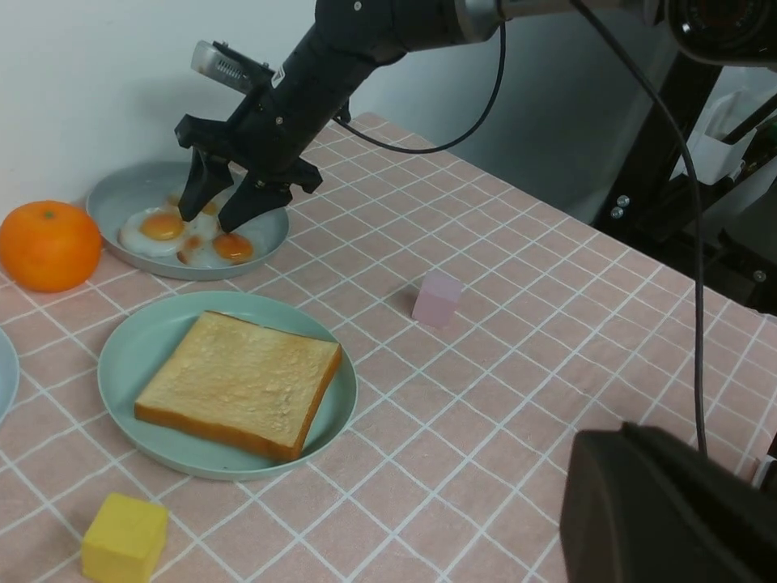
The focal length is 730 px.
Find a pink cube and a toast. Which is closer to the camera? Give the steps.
Pink cube: pixel (440, 288), depth ≈ 68.2 cm
Toast: pixel (235, 389), depth ≈ 53.4 cm
Comparison: 53.4 < 68.2
Closer: toast
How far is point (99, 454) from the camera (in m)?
0.499
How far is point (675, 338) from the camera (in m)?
0.776
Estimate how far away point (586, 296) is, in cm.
80.3
